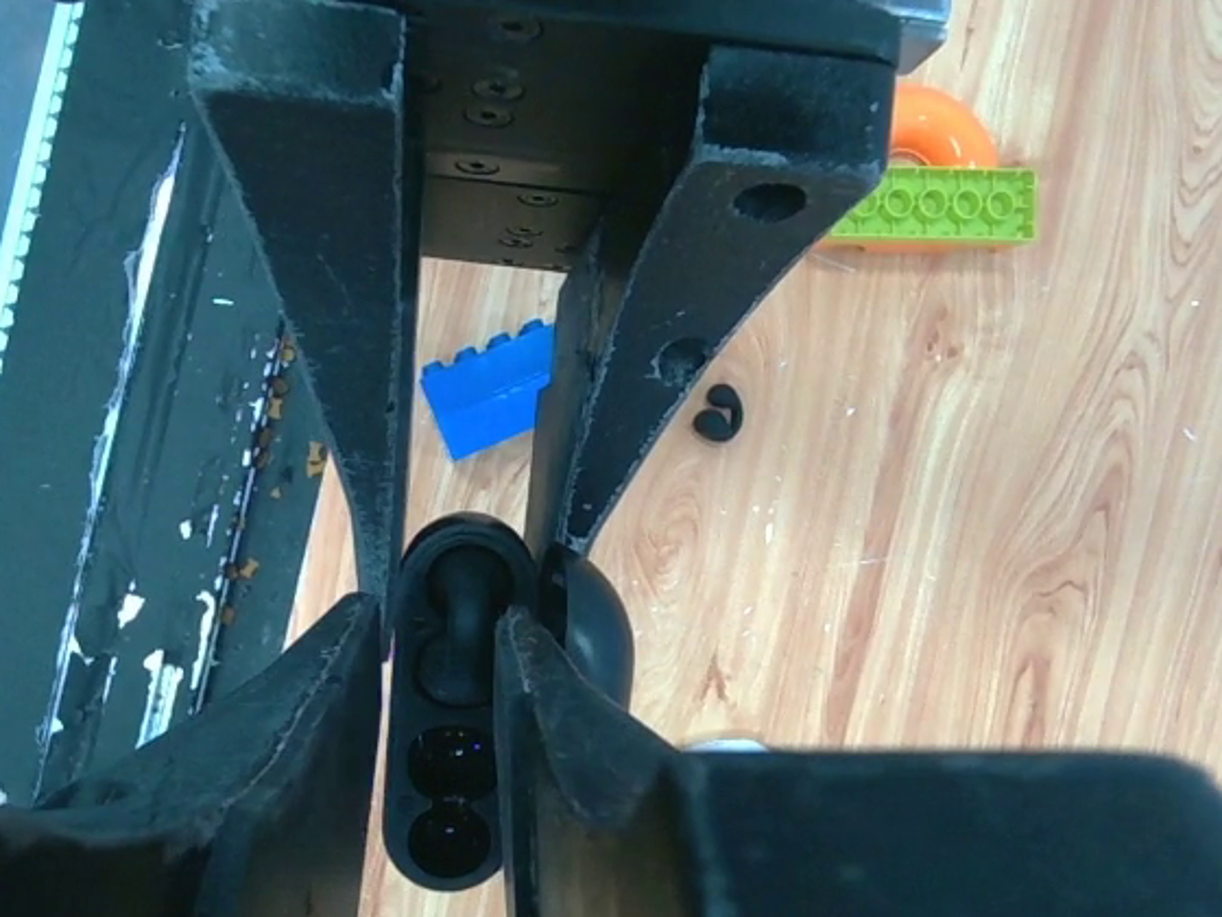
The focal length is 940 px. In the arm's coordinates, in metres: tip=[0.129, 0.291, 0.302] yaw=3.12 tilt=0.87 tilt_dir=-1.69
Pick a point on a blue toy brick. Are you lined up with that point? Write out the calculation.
Blue toy brick: at (478, 389)
Spot straight below the gripper: (397, 535)
Error right in the image ≈ 0.036 m
Error up in the image ≈ 0.064 m
Image right, in the arm's axes = (cos(yaw), sin(yaw)) = (cos(3.12), sin(3.12)) = (-1.000, 0.022)
Image up, in the arm's axes = (-sin(yaw), cos(yaw)) = (-0.022, -1.000)
Move = error right × image right + error up × image up = 0.036 × (-1.000, 0.022) + 0.064 × (-0.022, -1.000) = (-0.037, -0.063) m
New position = tip + move = (0.129, 0.291) + (-0.037, -0.063) = (0.092, 0.228) m
Length of the move = √((-0.037)² + (-0.063)²) = 0.073 m
Lined up (within 0.02 m)? 0.073 ≥ 0.02, so no
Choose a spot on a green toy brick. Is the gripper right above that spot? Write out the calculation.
Green toy brick: at (954, 206)
Spot straight below the gripper: (397, 535)
Error right in the image ≈ 0.249 m
Error up in the image ≈ 0.144 m
Image right, in the arm's axes = (cos(yaw), sin(yaw)) = (cos(3.12), sin(3.12)) = (-1.000, 0.022)
Image up, in the arm's axes = (-sin(yaw), cos(yaw)) = (-0.022, -1.000)
Move = error right × image right + error up × image up = 0.249 × (-1.000, 0.022) + 0.144 × (-0.022, -1.000) = (-0.252, -0.139) m
New position = tip + move = (0.129, 0.291) + (-0.252, -0.139) = (-0.123, 0.152) m
Length of the move = √((-0.252)² + (-0.139)²) = 0.288 m
Lined up (within 0.02 m)? 0.288 ≥ 0.02, so no
